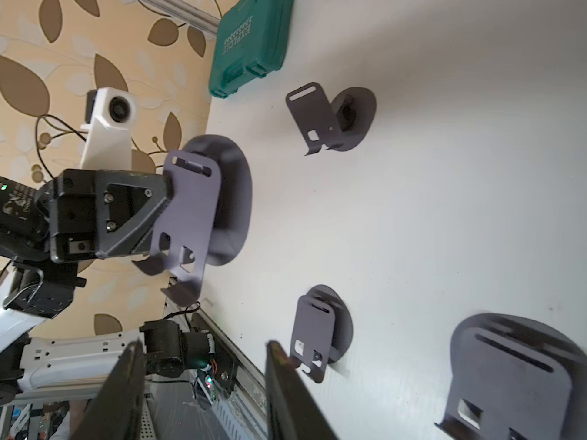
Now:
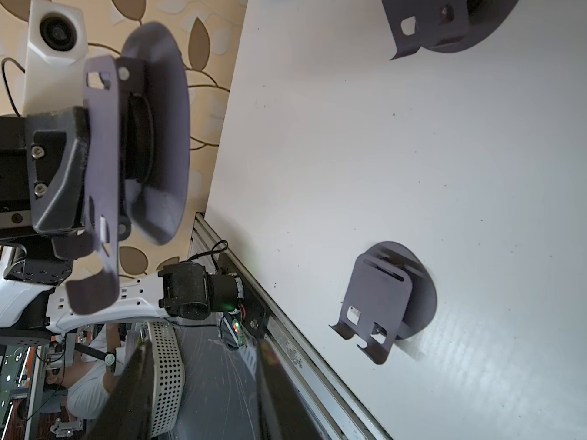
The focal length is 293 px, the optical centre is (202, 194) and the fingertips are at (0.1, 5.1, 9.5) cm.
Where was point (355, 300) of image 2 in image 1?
[300, 334]
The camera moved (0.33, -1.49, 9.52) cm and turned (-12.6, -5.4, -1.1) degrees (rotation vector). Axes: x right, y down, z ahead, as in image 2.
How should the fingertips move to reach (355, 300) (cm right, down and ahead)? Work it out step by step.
Same point in image 1: (300, 334)
Lens distortion: small
Without the rotation = (300, 334) rotated by (12.6, 5.4, 1.1) degrees = (321, 267)
Parallax in x = 321 - 355 = -34 px
Pixels from centre = 321 - 202 = 119 px
Depth = (focal length · move right - pixels from centre · move ahead) / parallax = (293 · 0.33 - 119 · 9.52) / (-34) = (96.69 - 1132.88) / (-34) = -1036.19 / (-34) = 30.5 cm
Right of the camera ≈ 15.9 cm
Down from the camera ≈ 10.3 cm
Offset = (right, down, depth) - fingertips = (15.9, 10.3, 30.5) - (0.1, 5.1, 9.5) = (15.8, 5.2, 21.0) cm
Is that point where the fingertips would close? no
